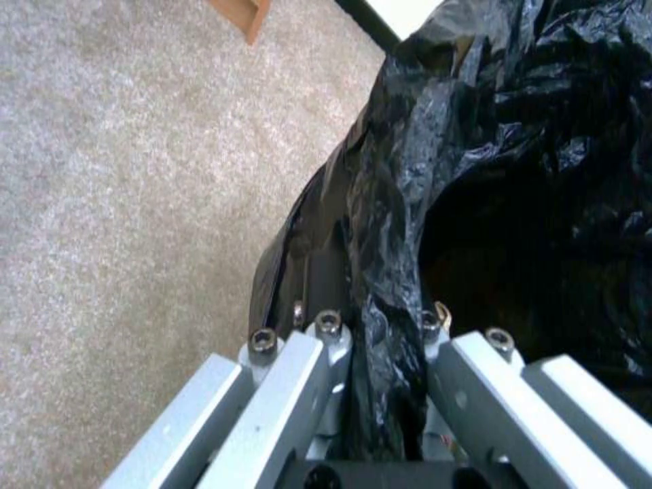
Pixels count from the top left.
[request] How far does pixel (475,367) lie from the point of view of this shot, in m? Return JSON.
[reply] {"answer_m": 0.076}
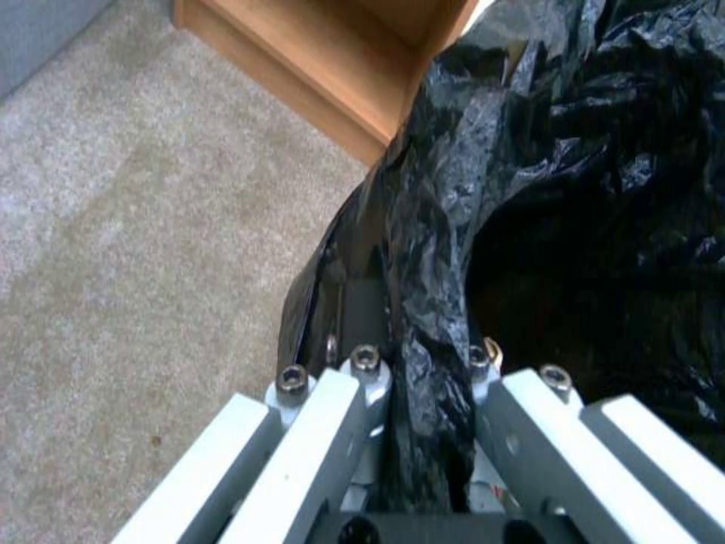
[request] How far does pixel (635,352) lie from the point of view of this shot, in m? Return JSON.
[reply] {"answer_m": 0.206}
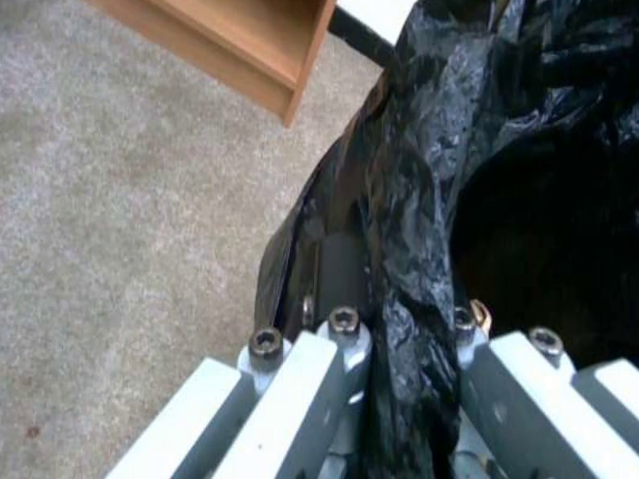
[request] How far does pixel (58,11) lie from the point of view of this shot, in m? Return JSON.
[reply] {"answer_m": 0.563}
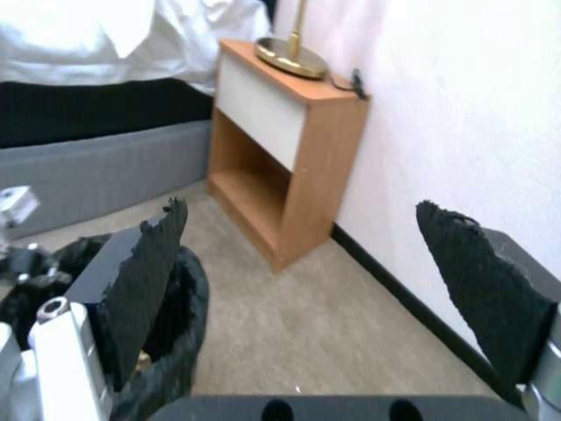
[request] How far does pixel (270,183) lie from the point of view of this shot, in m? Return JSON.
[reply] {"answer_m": 1.151}
